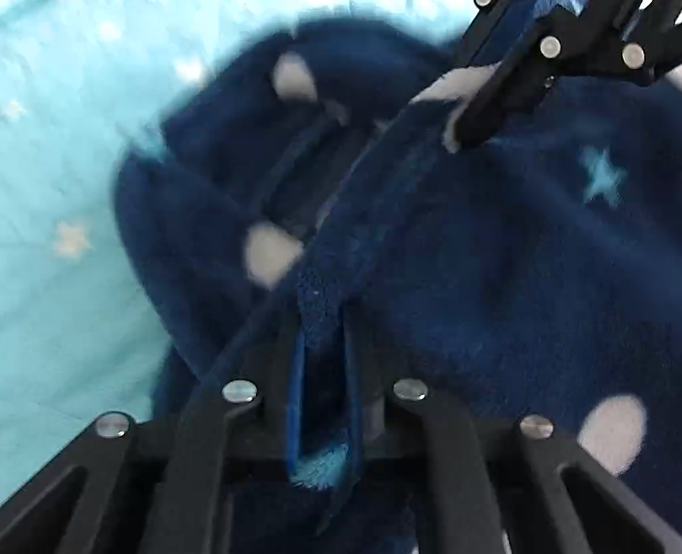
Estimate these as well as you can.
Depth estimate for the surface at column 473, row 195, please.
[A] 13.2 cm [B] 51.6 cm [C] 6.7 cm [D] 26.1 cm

A

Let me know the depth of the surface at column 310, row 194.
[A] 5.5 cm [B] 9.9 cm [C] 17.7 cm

C

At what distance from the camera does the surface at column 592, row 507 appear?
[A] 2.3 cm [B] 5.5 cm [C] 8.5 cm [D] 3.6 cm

B

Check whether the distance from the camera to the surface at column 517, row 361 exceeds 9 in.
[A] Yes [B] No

B

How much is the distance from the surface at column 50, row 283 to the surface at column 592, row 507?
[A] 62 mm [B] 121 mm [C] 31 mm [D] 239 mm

D

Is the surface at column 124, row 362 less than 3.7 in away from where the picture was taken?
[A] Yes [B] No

B

